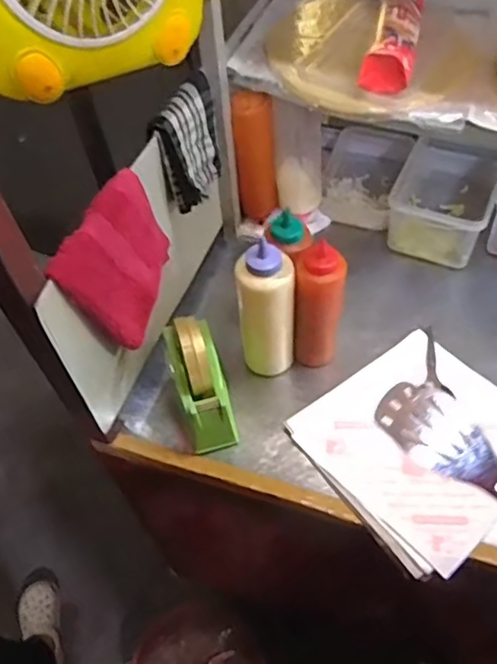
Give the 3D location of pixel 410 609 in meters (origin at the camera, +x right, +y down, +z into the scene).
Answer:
(0.352, 0.602, 1.144)

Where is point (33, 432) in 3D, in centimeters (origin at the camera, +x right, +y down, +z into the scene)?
(-63.3, 30.4, 170.0)

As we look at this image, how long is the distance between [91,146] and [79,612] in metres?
1.23

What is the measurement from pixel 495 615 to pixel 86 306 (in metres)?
0.95

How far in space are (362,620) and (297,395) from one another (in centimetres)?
77.5

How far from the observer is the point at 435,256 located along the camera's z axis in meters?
0.89

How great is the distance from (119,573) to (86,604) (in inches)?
4.67

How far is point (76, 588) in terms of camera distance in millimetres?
1600

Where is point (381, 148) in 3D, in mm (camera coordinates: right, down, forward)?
(240, -321, 1040)

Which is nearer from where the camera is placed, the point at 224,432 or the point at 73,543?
the point at 224,432

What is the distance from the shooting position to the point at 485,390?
73.1 centimetres

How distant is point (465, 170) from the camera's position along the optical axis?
1018mm

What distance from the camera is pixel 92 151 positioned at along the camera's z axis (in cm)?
118.1

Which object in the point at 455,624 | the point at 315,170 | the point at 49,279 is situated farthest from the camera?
the point at 455,624

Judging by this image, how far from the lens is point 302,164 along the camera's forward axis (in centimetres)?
91.0

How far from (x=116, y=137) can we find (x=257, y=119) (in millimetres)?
453

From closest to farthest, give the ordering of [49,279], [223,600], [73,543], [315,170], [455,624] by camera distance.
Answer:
[49,279] < [315,170] < [455,624] < [223,600] < [73,543]

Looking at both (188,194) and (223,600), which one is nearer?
(188,194)

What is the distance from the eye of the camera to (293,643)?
1.30 metres

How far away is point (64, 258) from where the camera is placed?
0.55m

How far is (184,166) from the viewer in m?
0.70

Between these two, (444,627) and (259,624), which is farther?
(259,624)

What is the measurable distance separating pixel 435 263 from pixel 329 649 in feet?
3.17
